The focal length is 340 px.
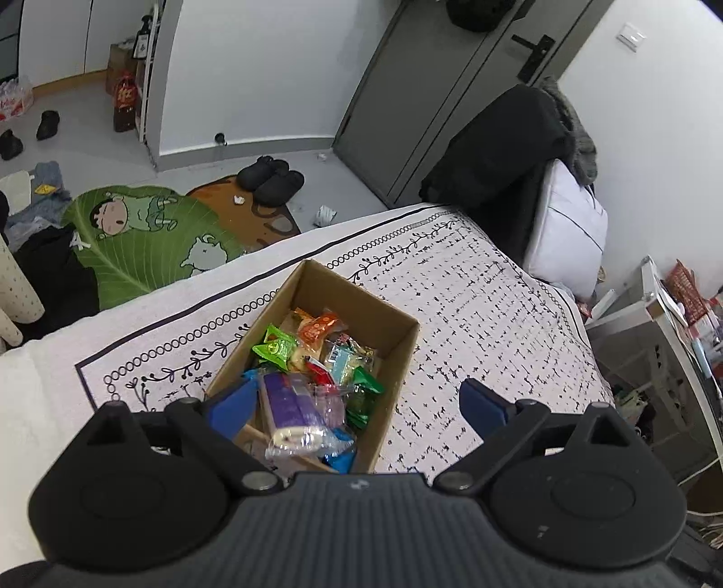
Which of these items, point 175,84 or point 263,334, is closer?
point 263,334

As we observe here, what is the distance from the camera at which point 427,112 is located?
121.0 cm

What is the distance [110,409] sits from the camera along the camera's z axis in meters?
0.074

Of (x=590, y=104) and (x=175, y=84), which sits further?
(x=175, y=84)

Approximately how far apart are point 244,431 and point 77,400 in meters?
0.205

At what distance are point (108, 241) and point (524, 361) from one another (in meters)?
1.151

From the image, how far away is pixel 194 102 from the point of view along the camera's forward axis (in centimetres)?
96.5

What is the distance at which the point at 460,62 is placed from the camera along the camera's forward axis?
1.015 metres

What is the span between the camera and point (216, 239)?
3.292 ft

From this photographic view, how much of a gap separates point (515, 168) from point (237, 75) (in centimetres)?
102.8

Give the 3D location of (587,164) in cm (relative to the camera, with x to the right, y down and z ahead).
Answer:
(58.5, -34.9, 65.6)

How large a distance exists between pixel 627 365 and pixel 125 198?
1.831 meters

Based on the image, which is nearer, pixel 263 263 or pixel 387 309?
pixel 387 309

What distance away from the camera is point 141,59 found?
0.868 meters

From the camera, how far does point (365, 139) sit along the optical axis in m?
1.486

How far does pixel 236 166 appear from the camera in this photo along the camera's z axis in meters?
1.259

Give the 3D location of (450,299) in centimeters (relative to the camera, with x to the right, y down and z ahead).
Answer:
(15.7, -0.3, 55.9)

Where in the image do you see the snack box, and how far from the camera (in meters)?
[316, 362], 0.354 meters
